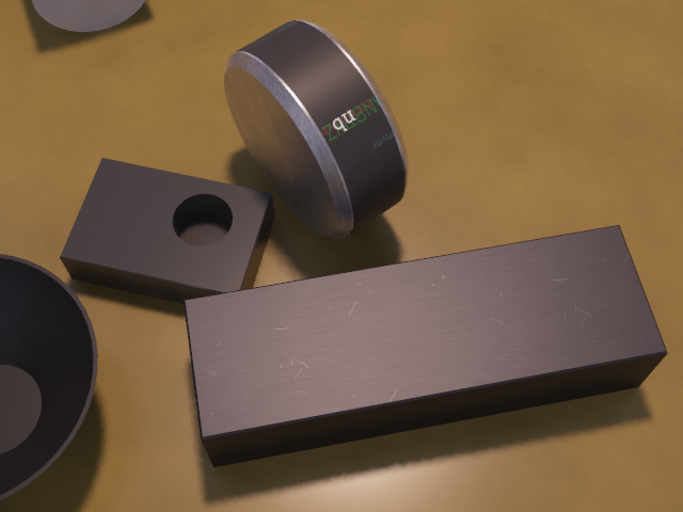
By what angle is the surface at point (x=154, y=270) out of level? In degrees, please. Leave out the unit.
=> 1
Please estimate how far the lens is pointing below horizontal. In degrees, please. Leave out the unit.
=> 63
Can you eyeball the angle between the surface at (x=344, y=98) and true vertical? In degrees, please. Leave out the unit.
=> 67
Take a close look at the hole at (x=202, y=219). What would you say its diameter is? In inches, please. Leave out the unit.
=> 1
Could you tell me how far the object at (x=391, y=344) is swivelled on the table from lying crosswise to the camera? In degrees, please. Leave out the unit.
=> 11
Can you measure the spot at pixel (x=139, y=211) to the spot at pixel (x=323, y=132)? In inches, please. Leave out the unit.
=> 4
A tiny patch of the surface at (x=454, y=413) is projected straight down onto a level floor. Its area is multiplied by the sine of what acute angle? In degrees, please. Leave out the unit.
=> 0
